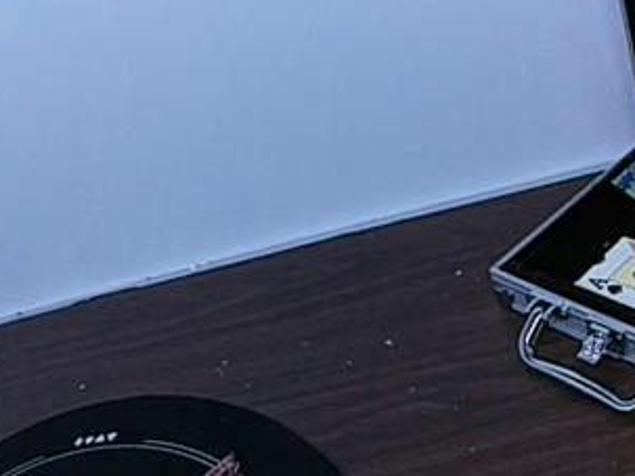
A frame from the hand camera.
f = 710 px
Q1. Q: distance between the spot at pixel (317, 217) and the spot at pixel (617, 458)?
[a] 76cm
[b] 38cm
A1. [b]

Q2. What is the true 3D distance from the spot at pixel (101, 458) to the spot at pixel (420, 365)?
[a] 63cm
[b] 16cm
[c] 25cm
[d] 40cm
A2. [c]

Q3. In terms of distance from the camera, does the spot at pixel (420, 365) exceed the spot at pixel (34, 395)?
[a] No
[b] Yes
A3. [a]

